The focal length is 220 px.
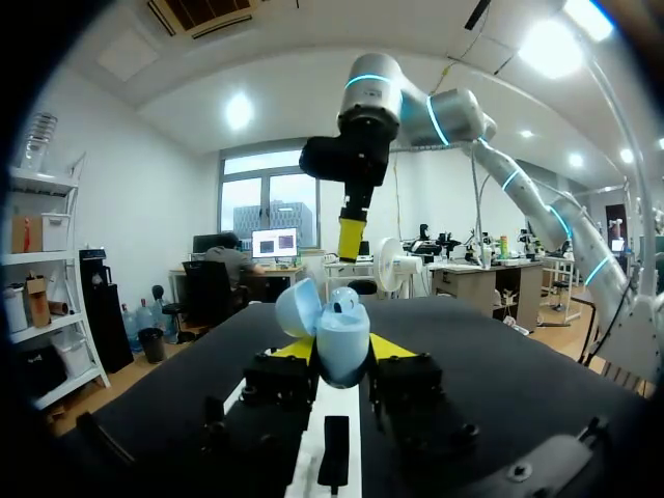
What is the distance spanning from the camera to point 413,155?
106.27 inches

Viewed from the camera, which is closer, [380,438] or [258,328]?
[380,438]

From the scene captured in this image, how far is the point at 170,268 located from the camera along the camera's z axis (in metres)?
1.992

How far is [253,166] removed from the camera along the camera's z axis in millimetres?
2892

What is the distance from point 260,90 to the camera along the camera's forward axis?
5.254 ft

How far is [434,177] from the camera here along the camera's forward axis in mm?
2685

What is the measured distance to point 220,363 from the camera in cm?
28.7

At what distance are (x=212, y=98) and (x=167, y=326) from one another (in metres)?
2.317

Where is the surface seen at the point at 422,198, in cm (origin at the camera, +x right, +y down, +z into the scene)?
(108.0, -73.3, 271.2)

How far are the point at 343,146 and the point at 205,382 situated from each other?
0.373 meters

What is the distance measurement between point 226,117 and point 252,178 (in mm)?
1119

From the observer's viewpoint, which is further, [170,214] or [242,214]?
[242,214]

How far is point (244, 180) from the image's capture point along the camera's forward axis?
2924 millimetres

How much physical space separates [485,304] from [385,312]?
4.002 ft

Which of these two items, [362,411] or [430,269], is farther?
[430,269]

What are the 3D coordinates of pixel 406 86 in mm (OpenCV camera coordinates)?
(108, -281, 276)

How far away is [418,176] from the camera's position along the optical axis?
2708mm

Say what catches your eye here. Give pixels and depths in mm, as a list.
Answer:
- small earbud (344,299): 106 mm
- case (341,334): 91 mm
